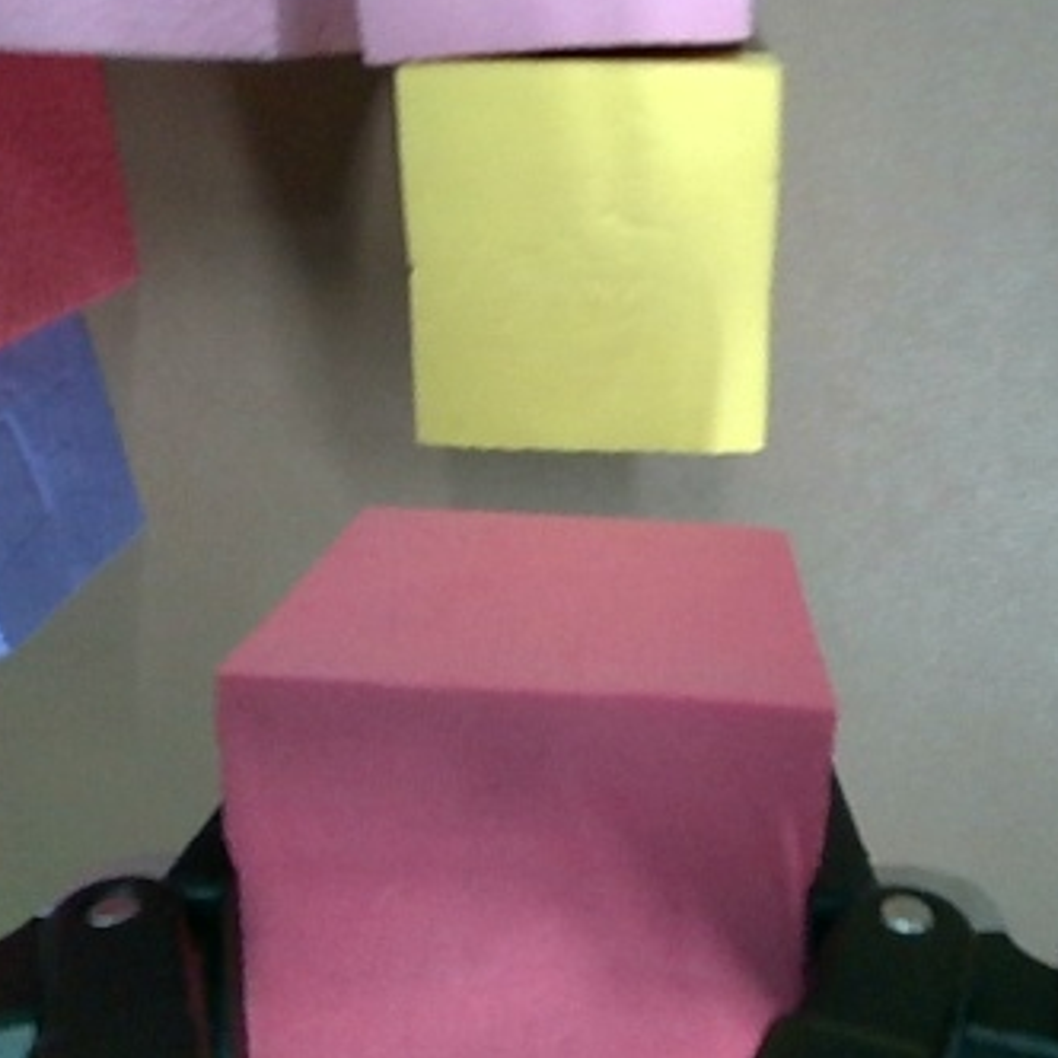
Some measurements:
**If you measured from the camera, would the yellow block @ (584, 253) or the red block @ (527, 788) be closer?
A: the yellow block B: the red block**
B

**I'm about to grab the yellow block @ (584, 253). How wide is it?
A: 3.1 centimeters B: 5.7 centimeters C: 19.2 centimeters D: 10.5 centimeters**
B

